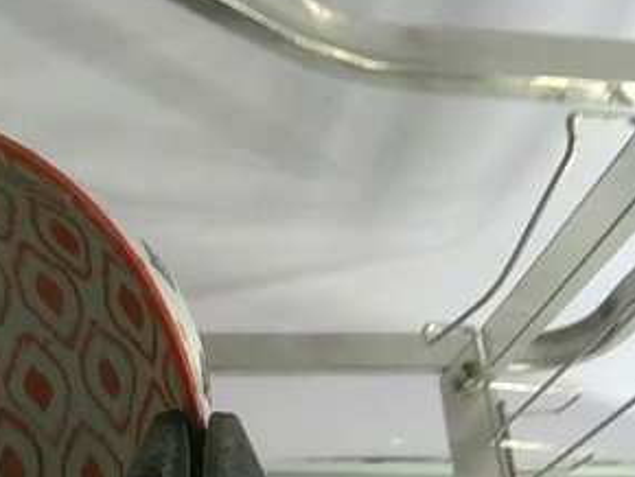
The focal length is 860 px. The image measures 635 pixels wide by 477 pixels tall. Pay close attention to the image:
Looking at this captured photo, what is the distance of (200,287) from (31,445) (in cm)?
34.2

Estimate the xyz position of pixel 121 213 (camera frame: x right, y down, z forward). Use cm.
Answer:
(-10.0, -1.3, 42.8)

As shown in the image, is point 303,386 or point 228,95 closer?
point 228,95

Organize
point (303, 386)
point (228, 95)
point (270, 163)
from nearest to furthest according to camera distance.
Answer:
point (228, 95) → point (270, 163) → point (303, 386)

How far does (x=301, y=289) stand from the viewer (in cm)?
53.3

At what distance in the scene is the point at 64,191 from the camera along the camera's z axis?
14.5cm

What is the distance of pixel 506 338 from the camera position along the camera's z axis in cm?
39.3

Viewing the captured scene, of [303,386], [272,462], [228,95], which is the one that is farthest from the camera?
[272,462]

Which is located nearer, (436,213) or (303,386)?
(436,213)

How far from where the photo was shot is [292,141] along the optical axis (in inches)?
15.87

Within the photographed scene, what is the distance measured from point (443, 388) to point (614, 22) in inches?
7.25

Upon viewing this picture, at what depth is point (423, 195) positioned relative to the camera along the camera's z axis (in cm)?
46.0

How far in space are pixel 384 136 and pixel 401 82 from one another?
15.1cm

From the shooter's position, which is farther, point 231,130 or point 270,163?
point 270,163

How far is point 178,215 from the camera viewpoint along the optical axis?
0.438 metres

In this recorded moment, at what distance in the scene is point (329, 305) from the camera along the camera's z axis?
559mm

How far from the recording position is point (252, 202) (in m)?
0.439

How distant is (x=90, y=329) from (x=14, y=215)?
0.027 m

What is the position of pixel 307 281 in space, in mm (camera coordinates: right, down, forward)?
(-7, 27, 524)

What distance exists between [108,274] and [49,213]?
1.6 centimetres

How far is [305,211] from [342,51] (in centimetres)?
21.0

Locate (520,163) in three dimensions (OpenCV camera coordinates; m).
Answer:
(0.099, -0.037, 0.448)

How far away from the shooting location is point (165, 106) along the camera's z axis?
37.0 centimetres
